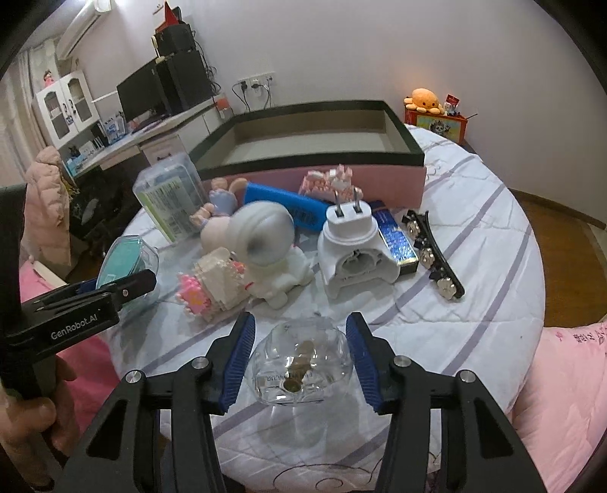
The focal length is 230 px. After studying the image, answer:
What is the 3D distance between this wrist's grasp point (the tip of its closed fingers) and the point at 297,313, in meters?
0.03

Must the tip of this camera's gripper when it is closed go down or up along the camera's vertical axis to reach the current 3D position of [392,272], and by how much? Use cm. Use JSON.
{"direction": "up", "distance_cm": 2.8}

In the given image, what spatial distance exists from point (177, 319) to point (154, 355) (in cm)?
3.7

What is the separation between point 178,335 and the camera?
0.529ft

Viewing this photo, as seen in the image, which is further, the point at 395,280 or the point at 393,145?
the point at 393,145

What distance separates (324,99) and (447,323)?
1.40m

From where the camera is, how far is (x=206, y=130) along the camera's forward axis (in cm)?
112.3

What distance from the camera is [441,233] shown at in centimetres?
18.3

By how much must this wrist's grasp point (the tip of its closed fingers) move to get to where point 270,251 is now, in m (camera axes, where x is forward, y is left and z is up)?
(0.015, 0.019, 0.042)

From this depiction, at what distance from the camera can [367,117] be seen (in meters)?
0.34

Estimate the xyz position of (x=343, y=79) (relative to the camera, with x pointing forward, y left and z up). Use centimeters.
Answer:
(101.1, -24.5, 101.1)

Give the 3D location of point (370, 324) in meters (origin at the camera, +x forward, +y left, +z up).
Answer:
(0.146, -0.047, -0.042)

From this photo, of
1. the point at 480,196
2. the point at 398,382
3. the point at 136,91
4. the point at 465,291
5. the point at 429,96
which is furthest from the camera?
the point at 136,91

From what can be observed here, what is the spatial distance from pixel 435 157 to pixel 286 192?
24.0cm

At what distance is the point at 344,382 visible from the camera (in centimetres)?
9.9

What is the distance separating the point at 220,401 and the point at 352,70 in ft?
4.74

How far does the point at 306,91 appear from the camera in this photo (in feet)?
3.65

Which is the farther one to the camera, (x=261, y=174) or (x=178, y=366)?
(x=261, y=174)

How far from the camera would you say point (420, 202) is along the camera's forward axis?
0.21 m

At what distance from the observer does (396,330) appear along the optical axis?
0.454 feet

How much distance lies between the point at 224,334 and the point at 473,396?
15.4 cm

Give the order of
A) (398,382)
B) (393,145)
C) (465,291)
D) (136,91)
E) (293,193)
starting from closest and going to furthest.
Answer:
(398,382), (465,291), (293,193), (393,145), (136,91)

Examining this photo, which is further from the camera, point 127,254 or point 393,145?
point 393,145

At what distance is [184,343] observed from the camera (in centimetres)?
15.6

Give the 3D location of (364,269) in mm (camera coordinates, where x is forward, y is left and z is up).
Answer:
(164, -47, -7)

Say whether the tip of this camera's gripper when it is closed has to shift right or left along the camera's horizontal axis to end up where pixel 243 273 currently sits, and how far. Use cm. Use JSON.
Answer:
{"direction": "left", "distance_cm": 4.0}

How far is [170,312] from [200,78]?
1.47m
